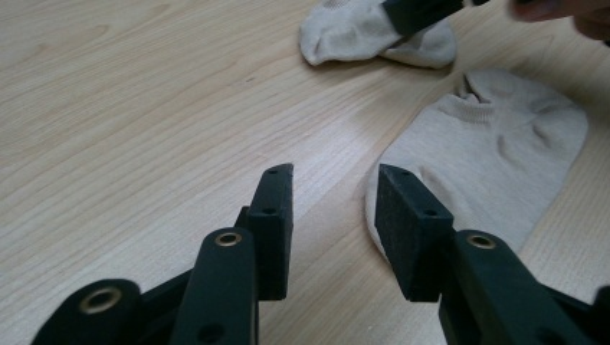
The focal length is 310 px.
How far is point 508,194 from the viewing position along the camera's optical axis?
0.164 meters

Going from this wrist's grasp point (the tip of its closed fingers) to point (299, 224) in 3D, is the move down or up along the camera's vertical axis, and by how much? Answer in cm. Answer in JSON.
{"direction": "down", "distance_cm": 1.9}

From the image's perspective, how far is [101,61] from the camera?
20.7 cm

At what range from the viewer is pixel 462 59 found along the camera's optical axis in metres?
0.235

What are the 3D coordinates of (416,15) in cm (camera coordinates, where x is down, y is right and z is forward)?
(-8.7, 6.3, 17.2)

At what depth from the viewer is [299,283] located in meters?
0.135

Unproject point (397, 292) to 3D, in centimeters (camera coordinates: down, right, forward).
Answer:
(5.3, 4.1, 13.5)

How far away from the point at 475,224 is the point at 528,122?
0.287 ft

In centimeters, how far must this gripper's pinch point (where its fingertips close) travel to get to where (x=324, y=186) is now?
5.1

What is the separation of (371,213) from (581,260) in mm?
103

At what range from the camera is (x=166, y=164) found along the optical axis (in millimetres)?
164

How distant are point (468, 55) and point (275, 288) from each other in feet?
0.789

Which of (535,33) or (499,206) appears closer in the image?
(499,206)

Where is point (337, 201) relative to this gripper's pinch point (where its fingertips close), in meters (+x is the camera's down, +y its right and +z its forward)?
(0.009, 0.006, 0.046)

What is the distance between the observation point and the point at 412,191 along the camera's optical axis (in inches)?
3.36

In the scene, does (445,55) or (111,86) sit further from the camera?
(445,55)

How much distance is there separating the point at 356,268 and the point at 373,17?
175 mm

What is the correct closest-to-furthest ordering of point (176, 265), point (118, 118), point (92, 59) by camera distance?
point (176, 265), point (118, 118), point (92, 59)

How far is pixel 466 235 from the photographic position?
7.1cm

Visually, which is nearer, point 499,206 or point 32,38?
point 499,206

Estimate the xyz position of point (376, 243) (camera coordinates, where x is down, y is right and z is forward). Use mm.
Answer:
(34, 34, 146)

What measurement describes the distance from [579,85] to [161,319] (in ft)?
0.980

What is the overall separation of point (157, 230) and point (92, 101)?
0.331 ft

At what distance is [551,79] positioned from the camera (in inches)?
8.98

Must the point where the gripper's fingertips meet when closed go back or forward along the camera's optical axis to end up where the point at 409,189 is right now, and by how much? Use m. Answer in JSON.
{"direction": "back", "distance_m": 0.025}

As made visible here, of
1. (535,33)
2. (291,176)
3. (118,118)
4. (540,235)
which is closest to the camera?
(291,176)

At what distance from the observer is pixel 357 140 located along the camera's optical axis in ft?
0.599
